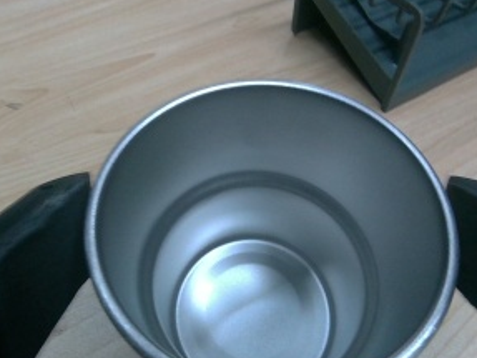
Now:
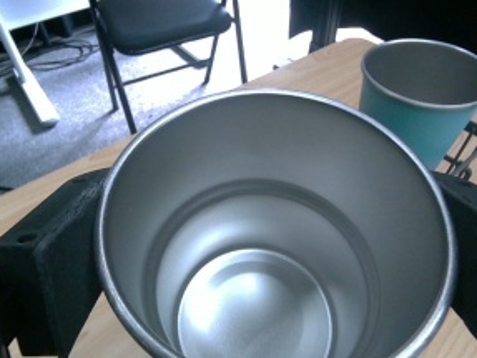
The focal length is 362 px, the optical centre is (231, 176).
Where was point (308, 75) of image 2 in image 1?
out of view
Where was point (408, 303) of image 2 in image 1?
on the gripper
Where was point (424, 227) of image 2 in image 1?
on the gripper
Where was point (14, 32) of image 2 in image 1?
out of view
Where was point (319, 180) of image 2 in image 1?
moved
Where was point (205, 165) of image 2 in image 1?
moved
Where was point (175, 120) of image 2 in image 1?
moved
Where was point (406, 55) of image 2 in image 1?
out of view
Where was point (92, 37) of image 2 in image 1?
out of view
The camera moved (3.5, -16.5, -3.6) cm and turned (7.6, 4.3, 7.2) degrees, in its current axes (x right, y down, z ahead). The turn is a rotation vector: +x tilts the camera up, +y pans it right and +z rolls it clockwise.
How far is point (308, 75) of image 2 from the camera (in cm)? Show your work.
Match in image 1: out of view, so can't triangulate
Depth by eye ≈ 53.1 cm
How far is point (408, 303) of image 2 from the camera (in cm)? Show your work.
Match in image 1: it moves with the camera, so can't triangulate
Depth by eye ≈ 7.8 cm
